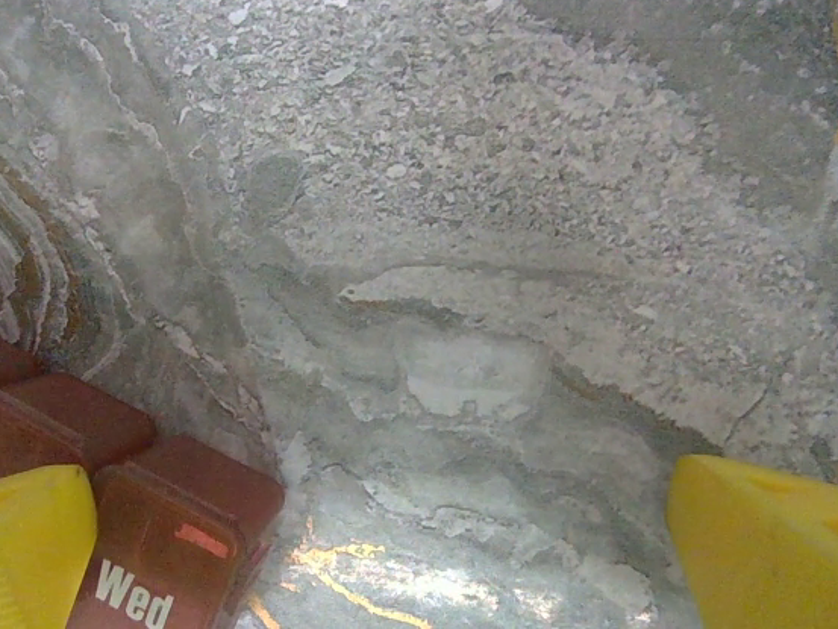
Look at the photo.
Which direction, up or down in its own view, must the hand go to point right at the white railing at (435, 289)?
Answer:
This photo doesn't show any white railing.
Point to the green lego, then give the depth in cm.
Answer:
The camera can't see the green lego from here.
